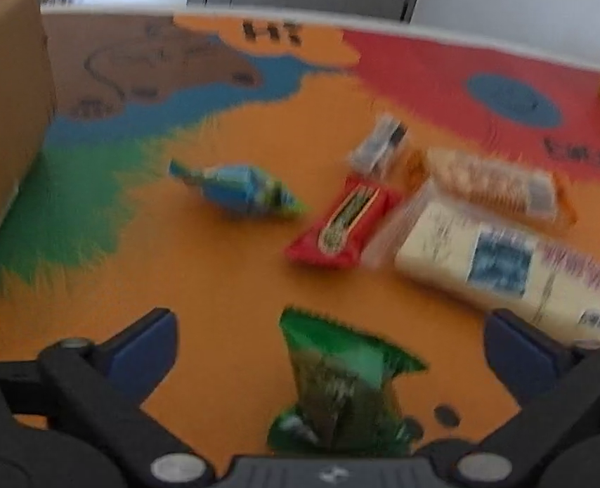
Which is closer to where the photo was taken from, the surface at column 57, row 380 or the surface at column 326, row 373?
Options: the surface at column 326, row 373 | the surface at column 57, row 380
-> the surface at column 57, row 380
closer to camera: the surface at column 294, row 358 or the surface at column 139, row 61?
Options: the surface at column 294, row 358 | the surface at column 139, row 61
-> the surface at column 294, row 358
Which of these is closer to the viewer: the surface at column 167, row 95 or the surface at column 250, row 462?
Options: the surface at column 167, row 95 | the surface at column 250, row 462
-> the surface at column 250, row 462
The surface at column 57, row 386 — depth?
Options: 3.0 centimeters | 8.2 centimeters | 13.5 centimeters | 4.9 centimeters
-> 8.2 centimeters
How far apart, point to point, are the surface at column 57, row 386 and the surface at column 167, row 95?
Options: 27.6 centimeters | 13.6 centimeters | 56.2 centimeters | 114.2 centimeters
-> 27.6 centimeters
